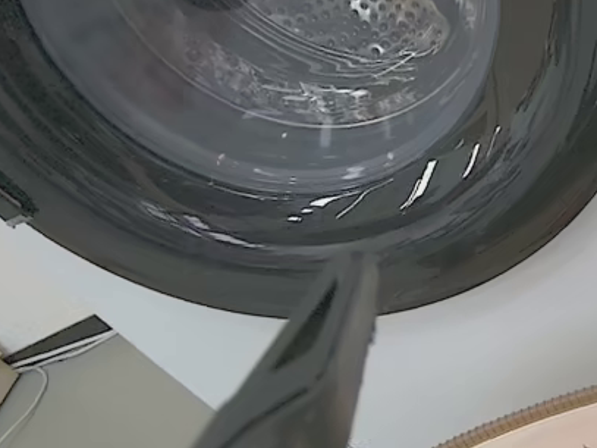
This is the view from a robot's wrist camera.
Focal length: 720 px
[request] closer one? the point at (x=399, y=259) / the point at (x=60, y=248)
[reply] the point at (x=399, y=259)
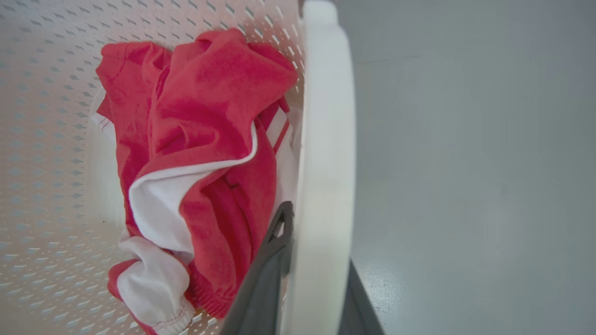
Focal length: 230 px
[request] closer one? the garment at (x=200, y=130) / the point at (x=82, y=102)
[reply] the garment at (x=200, y=130)
